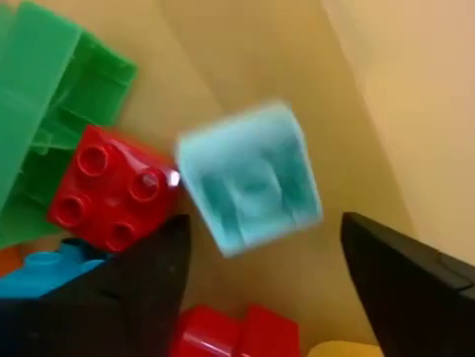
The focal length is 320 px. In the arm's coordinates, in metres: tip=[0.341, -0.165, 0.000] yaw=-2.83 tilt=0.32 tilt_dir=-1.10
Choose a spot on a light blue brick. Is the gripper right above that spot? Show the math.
Light blue brick: at (249, 178)
Spot straight below the gripper: (273, 233)
Offset right in the picture ≈ -0.007 m
Offset up in the picture ≈ 0.019 m
Picture right, in the arm's axes = (cos(yaw), sin(yaw)) = (cos(-2.83), sin(-2.83)) = (-0.952, -0.307)
Picture up, in the arm's axes = (-sin(yaw), cos(yaw)) = (0.307, -0.952)
Move = offset right × picture right + offset up × picture up = -0.007 × (-0.952, -0.307) + 0.019 × (0.307, -0.952) = (0.012, -0.016) m
New position = tip + move = (0.341, -0.165) + (0.012, -0.016) = (0.353, -0.181) m
Length of the move = √(0.012² + (-0.016)²) = 0.02000 m
Lined up (within 0.02 m)? 0.02000 ≥ 0.02, so no
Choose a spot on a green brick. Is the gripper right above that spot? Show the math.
Green brick: at (17, 129)
Spot straight below the gripper: (273, 233)
Offset right in the picture ≈ -0.066 m
Offset up in the picture ≈ 0.032 m
Picture right, in the arm's axes = (cos(yaw), sin(yaw)) = (cos(-2.83), sin(-2.83)) = (-0.952, -0.307)
Picture up, in the arm's axes = (-sin(yaw), cos(yaw)) = (0.307, -0.952)
Move = offset right × picture right + offset up × picture up = -0.066 × (-0.952, -0.307) + 0.032 × (0.307, -0.952) = (0.073, -0.010) m
New position = tip + move = (0.341, -0.165) + (0.073, -0.010) = (0.414, -0.175) m
Length of the move = √(0.073² + (-0.010)²) = 0.074 m
Lined up (within 0.02 m)? 0.074 ≥ 0.02, so no
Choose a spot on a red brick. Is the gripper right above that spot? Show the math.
Red brick: at (111, 198)
Spot straight below the gripper: (273, 233)
Offset right in the picture ≈ -0.047 m
Offset up in the picture ≈ 0.013 m
Picture right, in the arm's axes = (cos(yaw), sin(yaw)) = (cos(-2.83), sin(-2.83)) = (-0.952, -0.307)
Picture up, in the arm's axes = (-sin(yaw), cos(yaw)) = (0.307, -0.952)
Move = offset right × picture right + offset up × picture up = -0.047 × (-0.952, -0.307) + 0.013 × (0.307, -0.952) = (0.049, 0.002) m
New position = tip + move = (0.341, -0.165) + (0.049, 0.002) = (0.390, -0.163) m
Length of the move = √(0.049² + 0.002²) = 0.049 m
Lined up (within 0.02 m)? 0.049 ≥ 0.02, so no
